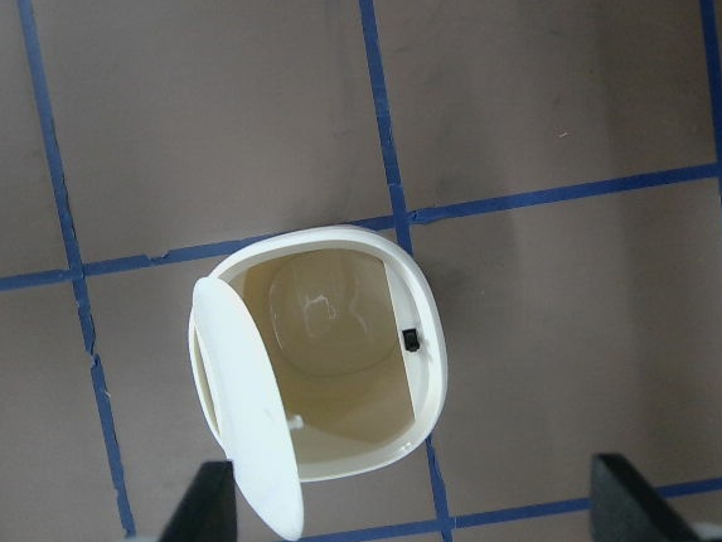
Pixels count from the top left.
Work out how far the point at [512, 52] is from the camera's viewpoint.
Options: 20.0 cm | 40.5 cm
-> 40.5 cm
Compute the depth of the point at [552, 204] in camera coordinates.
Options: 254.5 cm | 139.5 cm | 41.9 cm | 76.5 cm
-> 41.9 cm
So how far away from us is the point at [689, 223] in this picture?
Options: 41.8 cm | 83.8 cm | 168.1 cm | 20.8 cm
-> 41.8 cm
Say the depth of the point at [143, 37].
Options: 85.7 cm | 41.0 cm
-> 41.0 cm
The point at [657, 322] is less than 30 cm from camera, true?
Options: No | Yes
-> No
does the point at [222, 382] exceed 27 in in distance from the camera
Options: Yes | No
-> No
